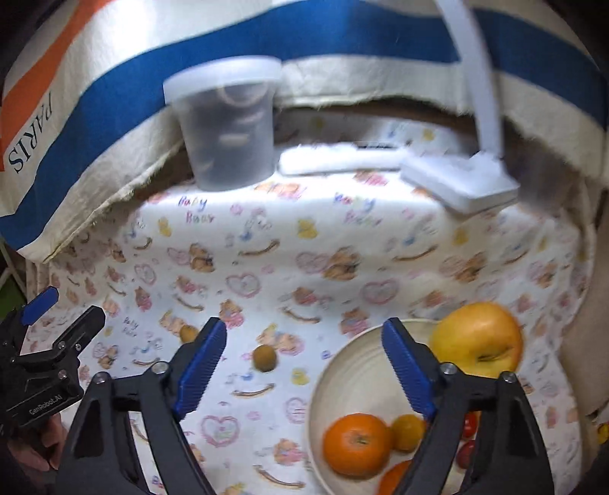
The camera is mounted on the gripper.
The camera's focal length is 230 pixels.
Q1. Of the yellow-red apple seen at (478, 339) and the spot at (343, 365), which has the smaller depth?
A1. The yellow-red apple seen at (478, 339).

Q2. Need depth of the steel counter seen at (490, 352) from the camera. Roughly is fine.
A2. Steel counter not found.

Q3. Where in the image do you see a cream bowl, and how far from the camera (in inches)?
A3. (324, 385), 7 in

